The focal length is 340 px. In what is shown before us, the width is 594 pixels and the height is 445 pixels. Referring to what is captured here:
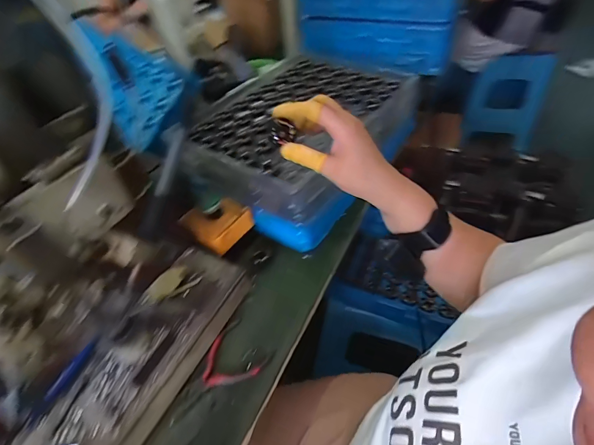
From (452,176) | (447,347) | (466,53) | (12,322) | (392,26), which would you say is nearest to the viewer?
(12,322)

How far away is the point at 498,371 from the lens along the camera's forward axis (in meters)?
0.240

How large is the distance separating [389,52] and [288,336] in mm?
727

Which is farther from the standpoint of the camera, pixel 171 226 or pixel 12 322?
pixel 171 226

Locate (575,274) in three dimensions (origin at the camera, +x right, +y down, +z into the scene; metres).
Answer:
(0.192, 0.036, 0.232)

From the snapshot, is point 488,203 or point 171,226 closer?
point 171,226

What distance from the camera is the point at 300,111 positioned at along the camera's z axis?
344 mm

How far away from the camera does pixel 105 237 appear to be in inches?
11.16

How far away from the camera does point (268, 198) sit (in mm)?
452

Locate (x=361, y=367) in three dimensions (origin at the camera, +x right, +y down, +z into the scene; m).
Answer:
(0.166, 0.375, 0.870)

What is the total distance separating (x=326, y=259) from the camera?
508 millimetres

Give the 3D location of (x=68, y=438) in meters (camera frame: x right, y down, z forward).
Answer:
(-0.212, 0.201, 0.312)

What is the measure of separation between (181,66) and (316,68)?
257 millimetres

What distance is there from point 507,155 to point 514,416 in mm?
905

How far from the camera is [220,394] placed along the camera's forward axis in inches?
14.52

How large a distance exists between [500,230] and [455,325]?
71.0 cm

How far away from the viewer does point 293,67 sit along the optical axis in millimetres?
679

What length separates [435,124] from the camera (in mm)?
1406

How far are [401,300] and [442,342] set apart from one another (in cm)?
40.7

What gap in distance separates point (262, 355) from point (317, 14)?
0.811 m

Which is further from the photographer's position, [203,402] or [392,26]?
[392,26]

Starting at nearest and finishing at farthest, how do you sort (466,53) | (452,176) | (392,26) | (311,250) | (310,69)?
(311,250), (310,69), (392,26), (452,176), (466,53)

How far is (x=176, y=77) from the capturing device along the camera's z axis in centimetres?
57.7
